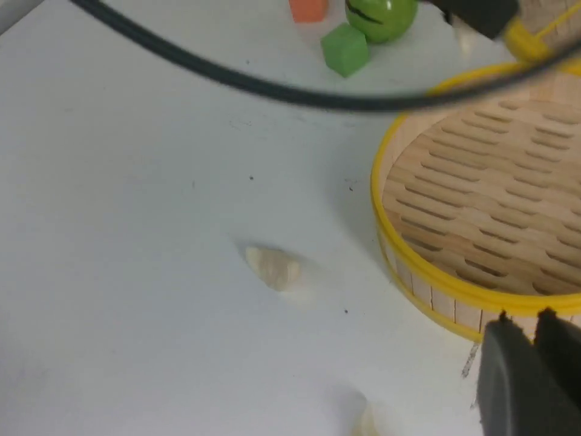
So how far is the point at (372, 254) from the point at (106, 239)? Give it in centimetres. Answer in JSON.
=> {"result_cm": 26.3}
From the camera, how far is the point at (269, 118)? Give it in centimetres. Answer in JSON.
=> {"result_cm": 58.6}
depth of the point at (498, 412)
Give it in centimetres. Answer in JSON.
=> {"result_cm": 8.3}
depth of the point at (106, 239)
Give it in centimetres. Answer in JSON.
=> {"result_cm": 54.5}
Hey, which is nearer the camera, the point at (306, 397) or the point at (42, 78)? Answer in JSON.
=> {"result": "point at (306, 397)"}
